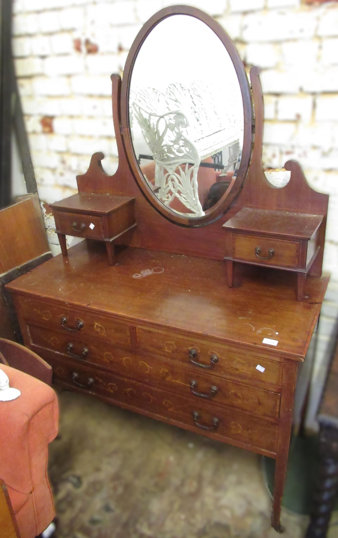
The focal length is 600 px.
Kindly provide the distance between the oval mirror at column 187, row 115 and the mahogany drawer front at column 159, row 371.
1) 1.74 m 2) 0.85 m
2

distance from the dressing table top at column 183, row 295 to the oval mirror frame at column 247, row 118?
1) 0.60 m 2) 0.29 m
1

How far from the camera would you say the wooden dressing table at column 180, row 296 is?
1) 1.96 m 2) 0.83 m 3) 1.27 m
1

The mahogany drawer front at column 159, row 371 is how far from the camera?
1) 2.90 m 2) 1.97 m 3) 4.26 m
2

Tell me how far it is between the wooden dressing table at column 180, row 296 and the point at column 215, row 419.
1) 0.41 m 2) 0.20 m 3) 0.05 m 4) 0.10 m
1

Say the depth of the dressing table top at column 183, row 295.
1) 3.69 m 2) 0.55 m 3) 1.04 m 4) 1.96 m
4

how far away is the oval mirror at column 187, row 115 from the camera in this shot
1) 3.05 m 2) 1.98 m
2

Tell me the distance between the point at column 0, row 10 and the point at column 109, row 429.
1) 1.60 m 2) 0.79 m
1

